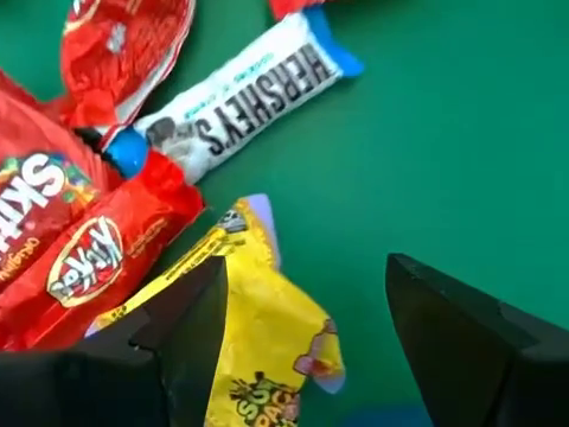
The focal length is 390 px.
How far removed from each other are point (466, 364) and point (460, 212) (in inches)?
3.27

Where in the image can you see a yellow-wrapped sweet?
[257,338]

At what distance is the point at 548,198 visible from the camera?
5.74 inches

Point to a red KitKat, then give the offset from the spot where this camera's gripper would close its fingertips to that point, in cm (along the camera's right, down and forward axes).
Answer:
(85, 267), offset (-6.9, -0.1, 1.1)

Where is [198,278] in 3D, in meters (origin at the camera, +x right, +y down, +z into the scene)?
(-0.020, 0.015, 0.088)

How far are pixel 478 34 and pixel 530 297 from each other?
10.0 cm

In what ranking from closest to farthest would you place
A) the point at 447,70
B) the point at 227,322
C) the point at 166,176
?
the point at 227,322
the point at 166,176
the point at 447,70

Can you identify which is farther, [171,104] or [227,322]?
[171,104]

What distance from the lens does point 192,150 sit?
0.433 ft

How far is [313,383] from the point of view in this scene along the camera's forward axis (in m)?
0.137

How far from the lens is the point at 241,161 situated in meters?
0.142

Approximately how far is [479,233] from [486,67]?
0.208ft

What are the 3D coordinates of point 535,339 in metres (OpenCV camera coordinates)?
(0.040, 0.020, 0.063)

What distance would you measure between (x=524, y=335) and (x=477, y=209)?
0.292 ft

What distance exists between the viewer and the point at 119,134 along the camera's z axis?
0.437ft

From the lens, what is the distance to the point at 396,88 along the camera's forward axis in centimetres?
14.7

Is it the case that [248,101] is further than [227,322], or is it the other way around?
[248,101]

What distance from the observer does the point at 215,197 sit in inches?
5.53

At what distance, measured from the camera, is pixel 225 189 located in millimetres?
141
